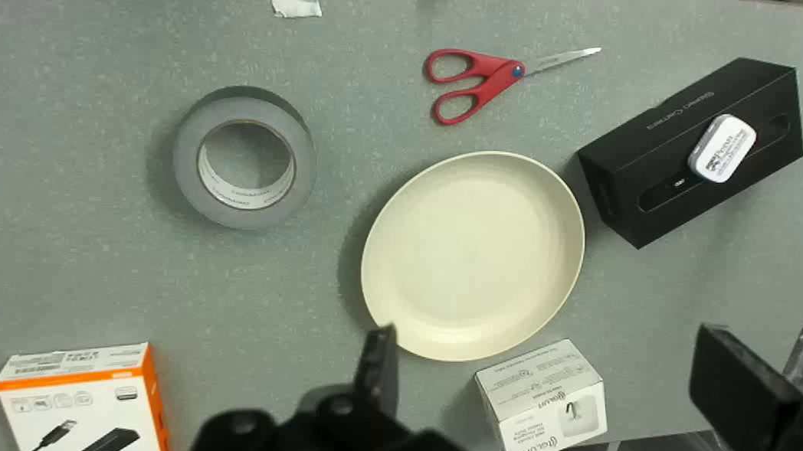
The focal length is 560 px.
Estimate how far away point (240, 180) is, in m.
0.538
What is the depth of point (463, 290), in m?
0.647
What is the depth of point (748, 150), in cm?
56.0
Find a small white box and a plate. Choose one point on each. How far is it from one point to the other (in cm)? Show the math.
Small white box: at (542, 391), depth ≈ 66.4 cm
Plate: at (471, 263), depth ≈ 63.2 cm
Offset across the image ≈ 17.4 cm
Depth offset = 66.4 - 63.2 = 3.2 cm
Straight-line distance = √(offset across the image² + depth offset²) = √(17.4² + 3.2²) = 17.7 cm
